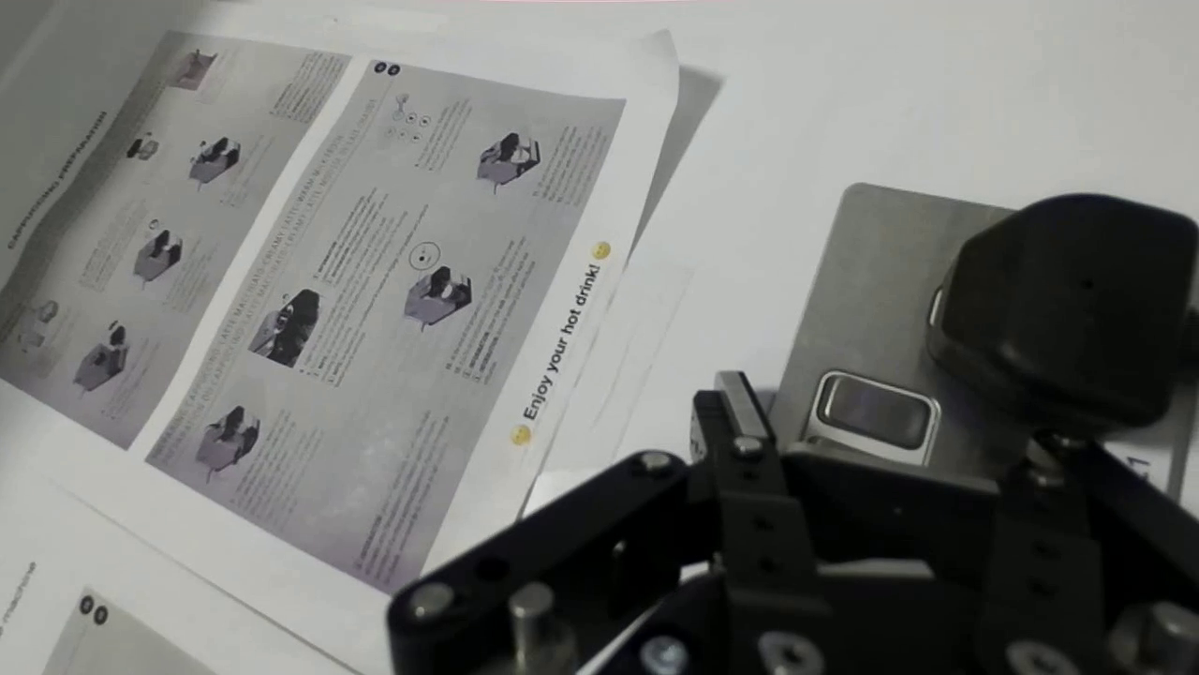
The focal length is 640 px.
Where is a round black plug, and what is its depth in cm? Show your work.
Location: (1091, 324)
Edges: (1035, 424), (1092, 194)
Apparent size = √((1092 − 1035)² + (424 − 194)²) = 237 px
Physical size ≈ 5.3 cm
Distance = focal length × physical size / apparent size = 640 × 5.3 / 237 = 14.3 cm
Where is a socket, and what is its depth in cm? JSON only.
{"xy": [919, 282], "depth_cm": 17.5}
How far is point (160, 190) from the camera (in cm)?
27.3
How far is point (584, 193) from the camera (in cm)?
21.5
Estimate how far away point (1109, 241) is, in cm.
13.9
